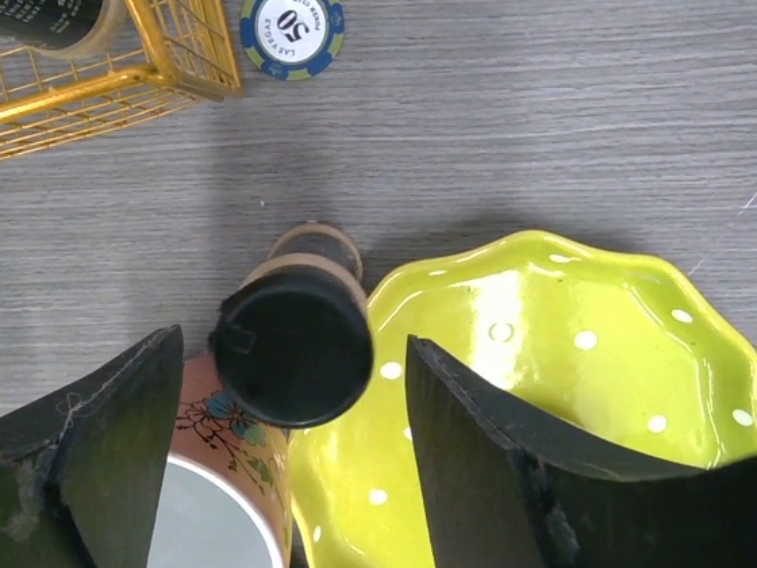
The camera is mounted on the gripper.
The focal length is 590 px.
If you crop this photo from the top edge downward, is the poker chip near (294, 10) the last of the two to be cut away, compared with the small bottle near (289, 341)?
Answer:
No
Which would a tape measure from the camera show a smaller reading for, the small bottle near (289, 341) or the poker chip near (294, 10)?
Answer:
The small bottle
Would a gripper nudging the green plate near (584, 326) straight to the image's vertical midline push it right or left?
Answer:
Left
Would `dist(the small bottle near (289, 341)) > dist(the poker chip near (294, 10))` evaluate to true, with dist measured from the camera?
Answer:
No
